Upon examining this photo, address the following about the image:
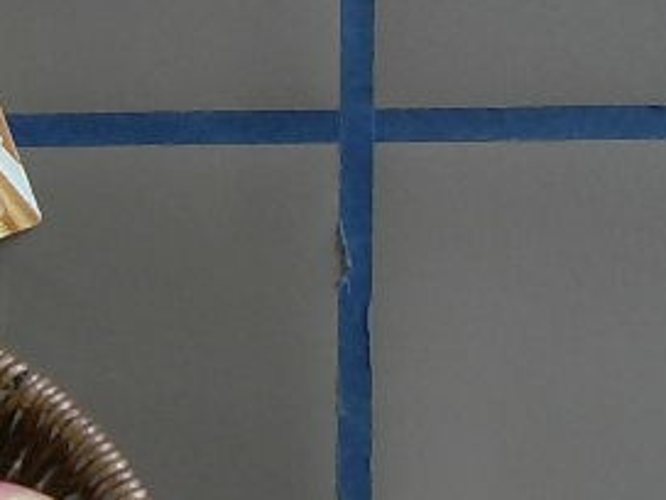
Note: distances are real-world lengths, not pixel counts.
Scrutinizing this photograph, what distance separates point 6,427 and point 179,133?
0.322ft

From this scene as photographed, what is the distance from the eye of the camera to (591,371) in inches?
12.81

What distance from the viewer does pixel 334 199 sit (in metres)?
0.34

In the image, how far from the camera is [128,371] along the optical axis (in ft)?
1.12

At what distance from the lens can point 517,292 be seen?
0.33 metres

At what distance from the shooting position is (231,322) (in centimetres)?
33.9

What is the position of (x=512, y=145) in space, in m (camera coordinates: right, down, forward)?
(0.053, -0.031, 0.330)

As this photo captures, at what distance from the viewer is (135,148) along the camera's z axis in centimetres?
34.5

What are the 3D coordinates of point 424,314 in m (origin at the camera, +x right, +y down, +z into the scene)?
(0.027, 0.019, 0.332)

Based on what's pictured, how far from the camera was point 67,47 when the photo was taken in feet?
1.14

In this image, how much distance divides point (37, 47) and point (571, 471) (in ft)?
0.67

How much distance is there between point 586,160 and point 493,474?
0.313 feet

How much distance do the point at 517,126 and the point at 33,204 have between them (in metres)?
0.15

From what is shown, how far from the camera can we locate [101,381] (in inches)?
13.54

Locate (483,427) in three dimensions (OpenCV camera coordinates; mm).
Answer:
(44, 52, 329)

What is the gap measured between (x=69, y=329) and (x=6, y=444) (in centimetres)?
3.9

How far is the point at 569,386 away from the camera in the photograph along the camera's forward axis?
32.6 cm

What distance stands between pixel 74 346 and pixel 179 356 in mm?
32

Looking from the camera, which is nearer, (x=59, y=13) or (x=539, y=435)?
(x=539, y=435)
